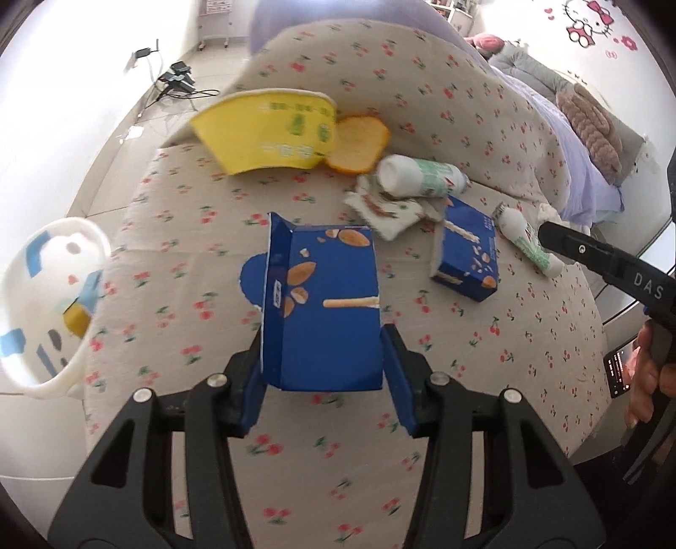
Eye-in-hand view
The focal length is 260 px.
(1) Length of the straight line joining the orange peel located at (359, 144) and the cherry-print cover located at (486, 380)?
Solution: It comes to 24.0 cm.
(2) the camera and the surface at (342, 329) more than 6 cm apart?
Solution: Yes.
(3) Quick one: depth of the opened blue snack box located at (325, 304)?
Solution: 11.8 cm.
